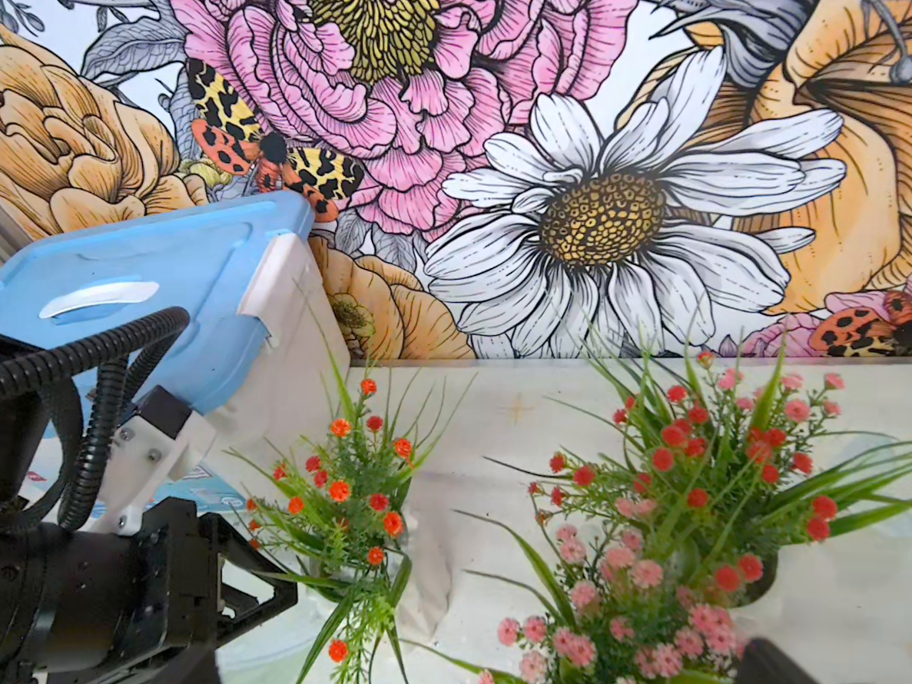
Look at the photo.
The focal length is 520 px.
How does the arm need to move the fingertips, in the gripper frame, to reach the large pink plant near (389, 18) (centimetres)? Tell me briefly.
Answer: That's 6 cm left, 13 cm up and 35 cm forward.
